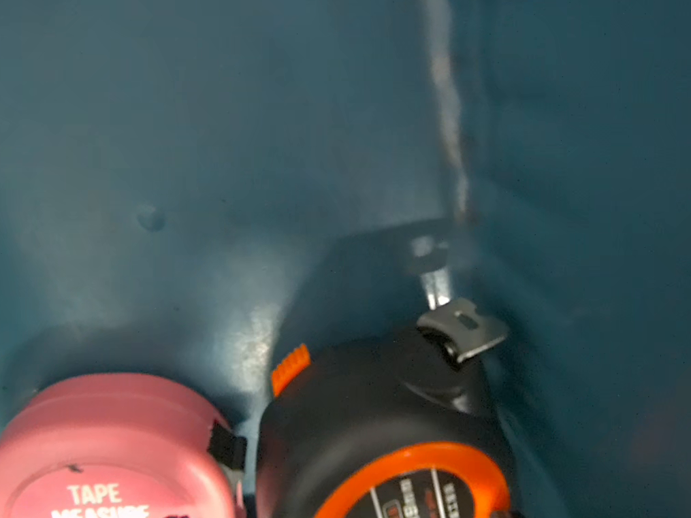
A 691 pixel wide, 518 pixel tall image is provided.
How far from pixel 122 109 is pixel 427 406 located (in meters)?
0.080

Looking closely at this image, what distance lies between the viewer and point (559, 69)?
7.1 centimetres

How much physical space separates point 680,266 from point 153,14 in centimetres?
9.0

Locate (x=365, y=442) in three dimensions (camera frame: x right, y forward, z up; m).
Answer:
(0.004, 0.085, -0.032)

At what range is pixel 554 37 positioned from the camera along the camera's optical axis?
0.070 metres

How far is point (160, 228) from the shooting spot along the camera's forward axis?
0.096 metres

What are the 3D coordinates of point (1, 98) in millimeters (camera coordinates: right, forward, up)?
(-65, 83, 28)

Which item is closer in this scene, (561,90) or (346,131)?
(561,90)

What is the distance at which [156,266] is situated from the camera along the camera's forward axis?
0.099 m

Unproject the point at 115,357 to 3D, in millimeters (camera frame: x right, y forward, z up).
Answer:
(-55, 107, -22)

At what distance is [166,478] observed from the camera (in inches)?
3.77

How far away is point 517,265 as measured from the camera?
0.094 meters

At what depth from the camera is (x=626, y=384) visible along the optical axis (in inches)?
2.87

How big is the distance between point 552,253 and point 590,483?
1.65 inches

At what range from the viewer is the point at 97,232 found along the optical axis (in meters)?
0.095

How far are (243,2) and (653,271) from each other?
77mm

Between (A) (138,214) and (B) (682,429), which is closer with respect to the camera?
(B) (682,429)

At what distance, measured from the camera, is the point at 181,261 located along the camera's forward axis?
0.327 feet

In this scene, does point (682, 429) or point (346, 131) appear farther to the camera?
point (346, 131)

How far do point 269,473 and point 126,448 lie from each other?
0.031 metres

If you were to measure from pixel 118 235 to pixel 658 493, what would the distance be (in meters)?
0.106
